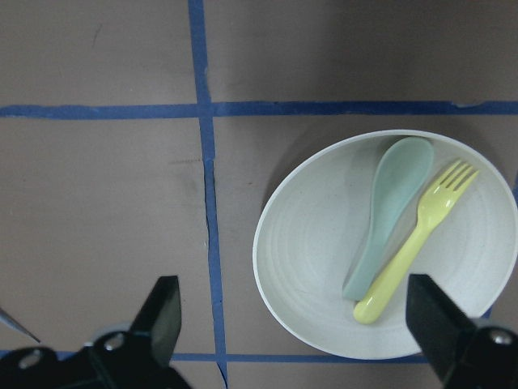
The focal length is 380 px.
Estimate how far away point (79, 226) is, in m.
0.309
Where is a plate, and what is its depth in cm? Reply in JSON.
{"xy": [310, 237], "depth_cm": 30.3}
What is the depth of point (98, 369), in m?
0.089
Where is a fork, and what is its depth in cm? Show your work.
Position in the image: (435, 203)
Edge pixels: (356, 320), (465, 162)
Size in pixels = √((465 - 356)² + (320 - 162)²) = 192 px
Real size ≈ 15.5 cm
Distance = focal length × real size / size in pixels = 380 × 15.5 / 192 = 30.7 cm
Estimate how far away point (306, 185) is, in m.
0.283
